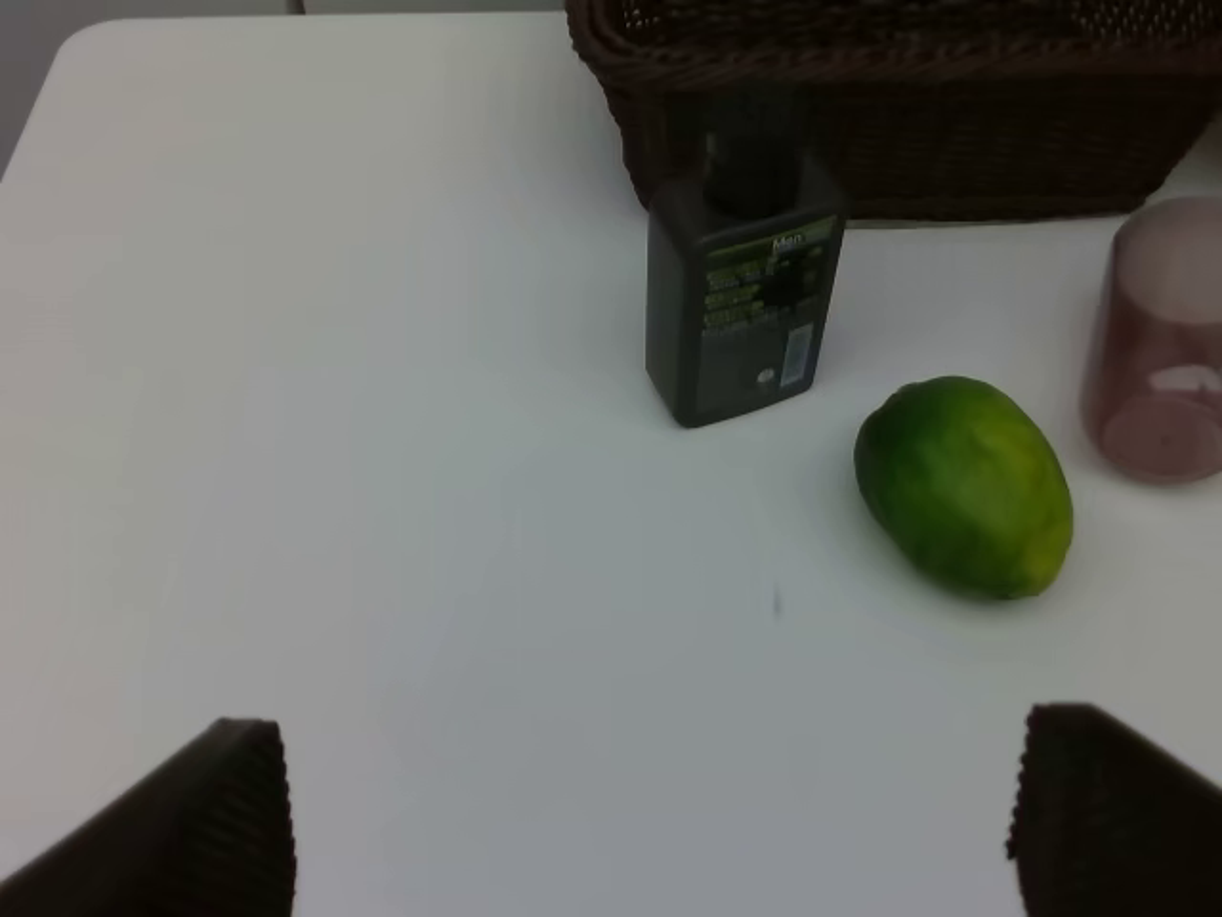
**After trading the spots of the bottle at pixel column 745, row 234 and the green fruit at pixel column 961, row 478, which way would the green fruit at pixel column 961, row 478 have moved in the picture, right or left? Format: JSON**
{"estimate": "left"}

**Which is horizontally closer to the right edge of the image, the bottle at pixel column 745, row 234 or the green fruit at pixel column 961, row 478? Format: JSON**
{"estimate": "the green fruit"}

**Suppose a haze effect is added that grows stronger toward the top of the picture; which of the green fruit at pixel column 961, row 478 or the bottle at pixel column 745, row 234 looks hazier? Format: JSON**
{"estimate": "the bottle"}

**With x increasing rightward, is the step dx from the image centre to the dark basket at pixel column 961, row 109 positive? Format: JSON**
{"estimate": "yes"}

